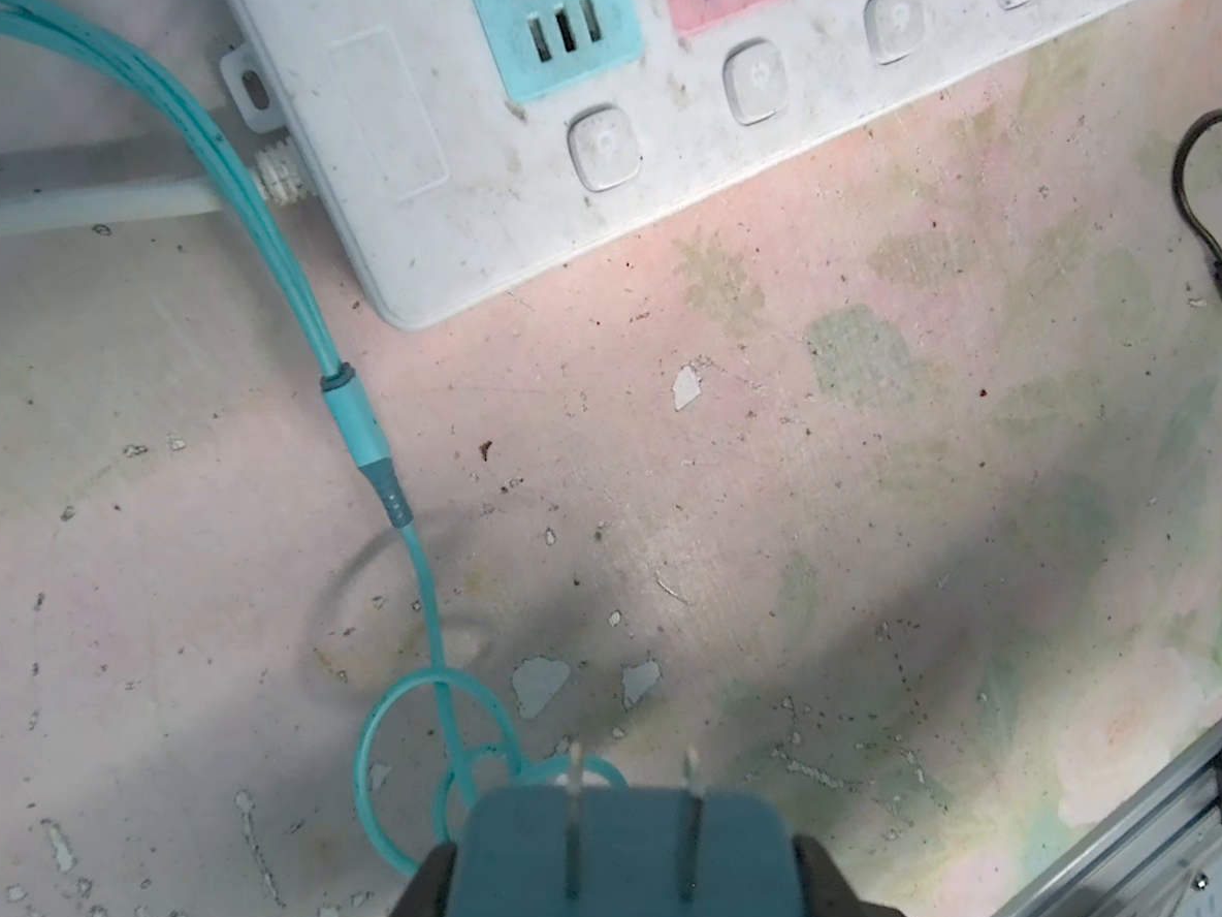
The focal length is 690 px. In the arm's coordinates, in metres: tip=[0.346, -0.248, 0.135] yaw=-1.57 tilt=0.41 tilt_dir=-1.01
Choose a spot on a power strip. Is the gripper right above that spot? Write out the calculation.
Power strip: pixel (558, 22)
Where the gripper would land: (484, 540)
Offset right in the picture ≈ 0.016 m
Offset up in the picture ≈ 0.118 m
Picture right, in the arm's axes = (cos(yaw), sin(yaw)) = (cos(-1.57), sin(-1.57)) = (0.001, -1.000)
Picture up, in the arm's axes = (-sin(yaw), cos(yaw)) = (1.000, 0.001)
Move = offset right * picture right + offset up * picture up = 0.016 * (0.001, -1.000) + 0.118 * (1.000, 0.001) = (0.118, -0.016) m
Target = tip + move = (0.346, -0.248) + (0.118, -0.016) = (0.464, -0.264) m
Distance to move = sqrt(0.118^2 + (-0.016)^2) = 0.119 m
Lined up (within 0.02 m)? 0.119 >= 0.02, so no
